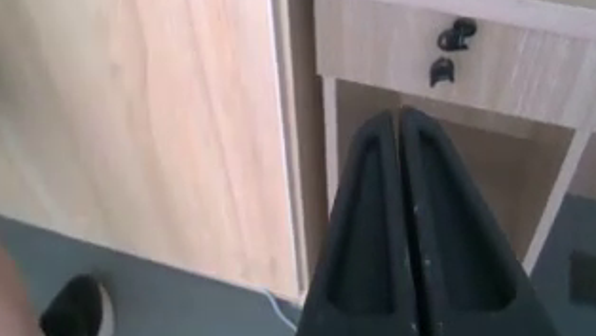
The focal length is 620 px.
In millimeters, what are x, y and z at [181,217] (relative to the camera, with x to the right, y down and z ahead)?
(-176, 77, 968)

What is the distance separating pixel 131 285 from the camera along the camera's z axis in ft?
3.814

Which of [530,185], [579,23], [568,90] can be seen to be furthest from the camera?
[530,185]

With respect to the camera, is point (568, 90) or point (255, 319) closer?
point (568, 90)

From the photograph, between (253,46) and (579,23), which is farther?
(253,46)

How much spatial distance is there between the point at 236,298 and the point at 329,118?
50.8 centimetres

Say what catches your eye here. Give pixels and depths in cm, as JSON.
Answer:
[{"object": "key", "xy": [445, 69], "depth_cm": 59.3}]

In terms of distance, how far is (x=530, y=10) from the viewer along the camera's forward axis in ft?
1.745

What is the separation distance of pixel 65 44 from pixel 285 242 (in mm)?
404

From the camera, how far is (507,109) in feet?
2.096

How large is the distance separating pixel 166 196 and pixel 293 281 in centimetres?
24.6

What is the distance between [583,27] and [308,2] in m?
0.272

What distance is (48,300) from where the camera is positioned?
1151 millimetres

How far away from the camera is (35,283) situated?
1.172 meters

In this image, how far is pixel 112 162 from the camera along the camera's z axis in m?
0.911

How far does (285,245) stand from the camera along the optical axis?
0.939m

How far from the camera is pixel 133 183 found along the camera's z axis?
0.933m

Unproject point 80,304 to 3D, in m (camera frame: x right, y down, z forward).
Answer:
(-0.360, 0.229, 1.066)
